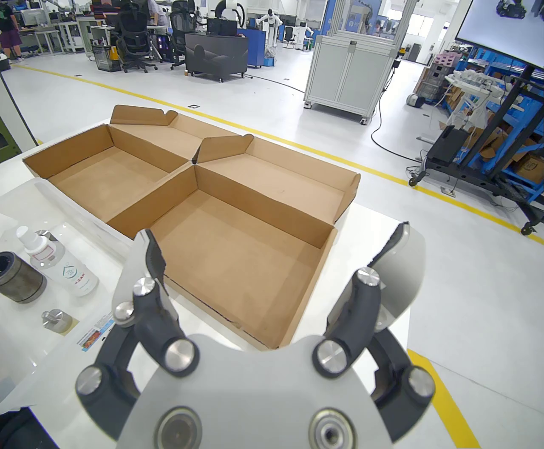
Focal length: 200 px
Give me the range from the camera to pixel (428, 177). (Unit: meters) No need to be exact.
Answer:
About 1.73 m
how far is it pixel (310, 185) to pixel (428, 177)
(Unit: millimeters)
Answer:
About 1854 mm
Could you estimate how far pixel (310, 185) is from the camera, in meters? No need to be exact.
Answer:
About 0.49 m
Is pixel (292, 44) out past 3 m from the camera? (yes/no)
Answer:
Yes
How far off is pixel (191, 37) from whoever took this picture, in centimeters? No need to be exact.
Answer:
About 285 cm
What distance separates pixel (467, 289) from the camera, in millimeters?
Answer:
About 991 mm
